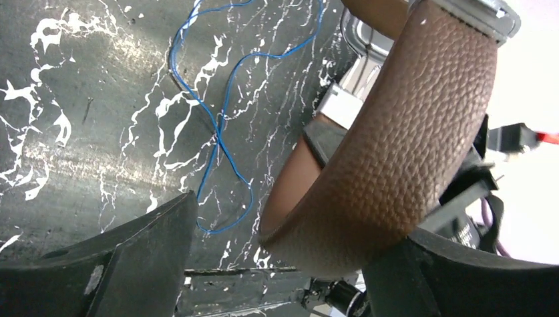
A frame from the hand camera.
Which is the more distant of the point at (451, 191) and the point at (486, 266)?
The point at (451, 191)
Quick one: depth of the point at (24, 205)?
23.8 cm
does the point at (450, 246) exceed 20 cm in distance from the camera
No
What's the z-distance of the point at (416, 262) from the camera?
8.6 cm
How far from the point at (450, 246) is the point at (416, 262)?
1.1 cm
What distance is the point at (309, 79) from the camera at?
43.1 cm
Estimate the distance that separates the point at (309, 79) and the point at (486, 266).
39.4 cm
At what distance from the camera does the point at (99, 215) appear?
28.0 cm
